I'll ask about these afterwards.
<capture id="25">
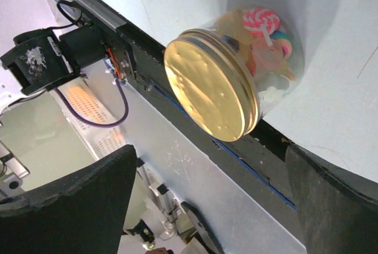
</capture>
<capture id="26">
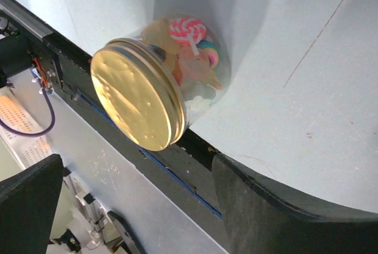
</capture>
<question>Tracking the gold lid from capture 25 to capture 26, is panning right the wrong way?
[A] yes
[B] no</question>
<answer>A</answer>
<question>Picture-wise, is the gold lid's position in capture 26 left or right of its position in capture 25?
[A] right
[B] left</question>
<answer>B</answer>
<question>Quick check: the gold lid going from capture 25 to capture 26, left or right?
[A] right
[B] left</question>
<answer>B</answer>
